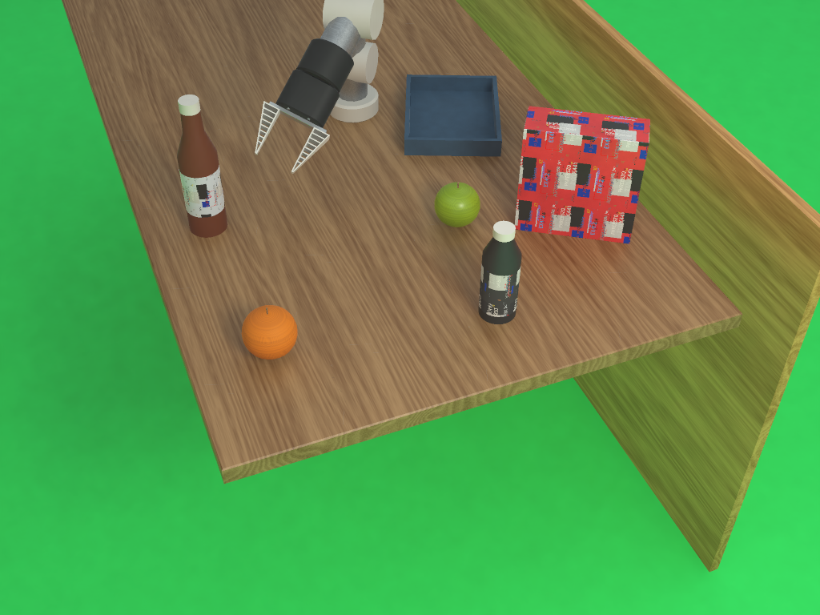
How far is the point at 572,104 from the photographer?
6.819 ft

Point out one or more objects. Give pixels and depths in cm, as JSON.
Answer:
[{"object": "tray", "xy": [452, 116], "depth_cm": 188.6}]

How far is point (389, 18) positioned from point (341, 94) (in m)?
0.379

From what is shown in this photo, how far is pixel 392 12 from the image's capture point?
2176mm

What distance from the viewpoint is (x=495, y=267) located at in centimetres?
142.7

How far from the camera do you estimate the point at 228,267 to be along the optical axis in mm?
1584

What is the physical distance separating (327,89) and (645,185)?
649 millimetres

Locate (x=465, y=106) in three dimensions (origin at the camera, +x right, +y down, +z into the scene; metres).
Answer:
(0.102, -0.367, 1.909)

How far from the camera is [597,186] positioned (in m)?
1.568

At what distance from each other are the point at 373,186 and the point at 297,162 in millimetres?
194

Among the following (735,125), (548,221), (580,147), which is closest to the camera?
(580,147)

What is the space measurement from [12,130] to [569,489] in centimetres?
202.3

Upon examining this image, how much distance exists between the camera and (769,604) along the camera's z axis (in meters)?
1.990

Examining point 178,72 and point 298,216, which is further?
point 178,72

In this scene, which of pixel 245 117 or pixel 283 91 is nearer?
pixel 283 91

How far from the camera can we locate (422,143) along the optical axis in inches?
70.28

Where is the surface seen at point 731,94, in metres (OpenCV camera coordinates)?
(1.022, -0.678, 3.315)

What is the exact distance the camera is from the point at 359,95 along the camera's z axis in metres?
1.857
